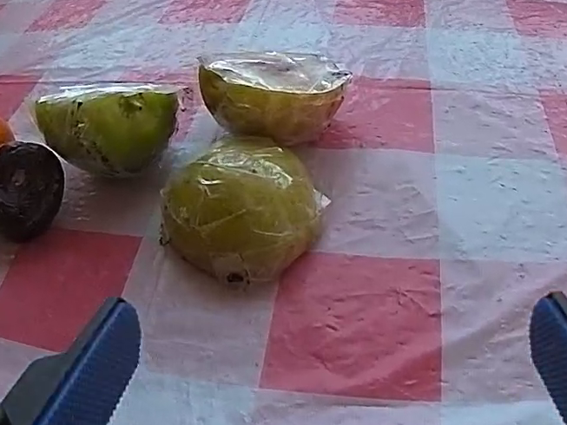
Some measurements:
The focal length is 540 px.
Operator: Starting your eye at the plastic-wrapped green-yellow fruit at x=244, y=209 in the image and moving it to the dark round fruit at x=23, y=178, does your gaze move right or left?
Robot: left
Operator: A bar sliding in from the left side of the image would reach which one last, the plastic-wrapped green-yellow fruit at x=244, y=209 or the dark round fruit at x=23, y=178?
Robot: the plastic-wrapped green-yellow fruit
